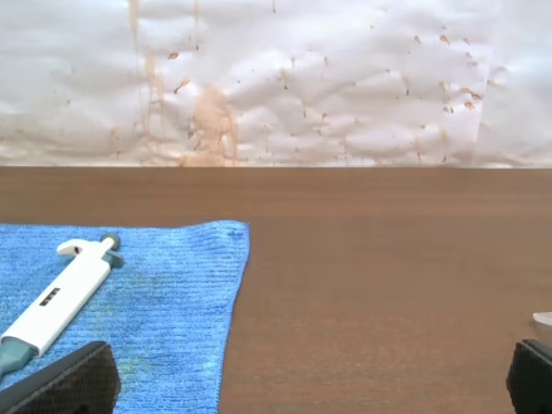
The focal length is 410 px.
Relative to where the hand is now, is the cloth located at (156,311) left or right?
Looks like left.
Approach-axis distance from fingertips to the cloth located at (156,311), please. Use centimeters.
Around 19.7 centimeters to go.
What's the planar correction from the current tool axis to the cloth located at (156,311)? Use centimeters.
The gripper should go 13.9 centimeters left and 15.5 centimeters down.
